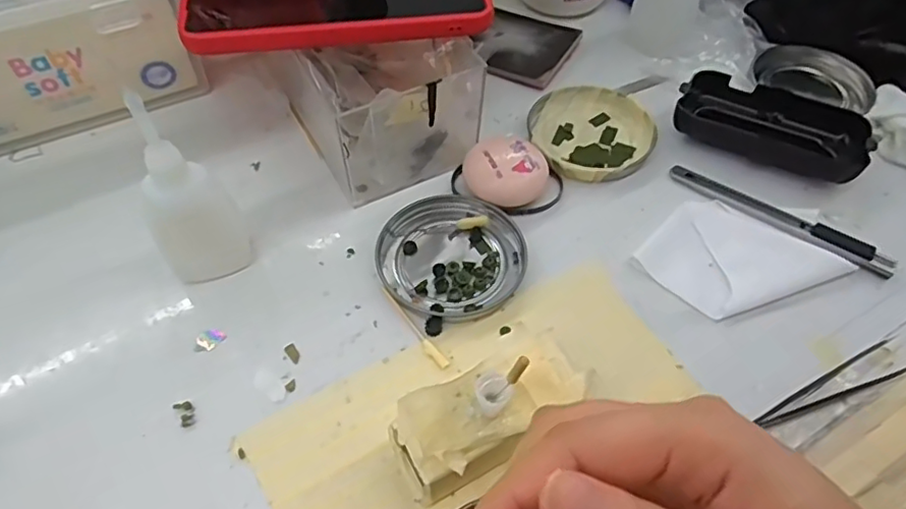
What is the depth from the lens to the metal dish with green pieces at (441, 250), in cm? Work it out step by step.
Edges: (374, 257), (527, 257)
Real span parallel to the image plane: about 8.4 cm
Apparent span = 527 - 374 = 153 px
Focal length: about 610 px
Depth = focal length * real span / apparent span = 610 * 8.4 / 153 = 33.5 cm
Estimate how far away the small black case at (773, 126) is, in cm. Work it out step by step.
Edges: (678, 99), (871, 158)
Real span parallel to the image plane: about 12.6 cm
Apparent span = sqrt((871 - 678)^2 + (158 - 99)^2) = 202 px
Depth = focal length * real span / apparent span = 610 * 12.6 / 202 = 38.0 cm
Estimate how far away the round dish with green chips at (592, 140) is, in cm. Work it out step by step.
Edges: (528, 134), (657, 134)
Real span parallel to the image plane: about 8.2 cm
Apparent span = 657 - 528 = 129 px
Depth = focal length * real span / apparent span = 610 * 8.2 / 129 = 38.8 cm
